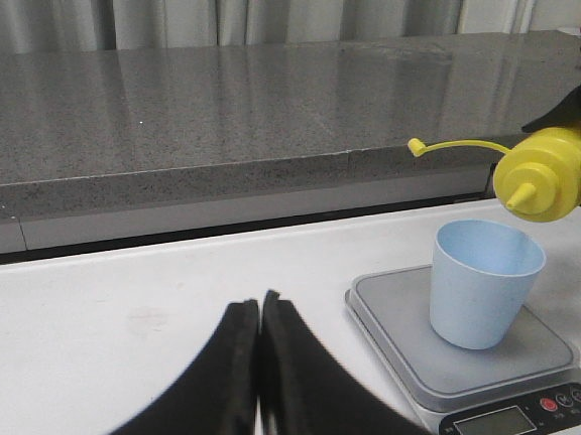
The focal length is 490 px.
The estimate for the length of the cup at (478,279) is 100 millimeters.
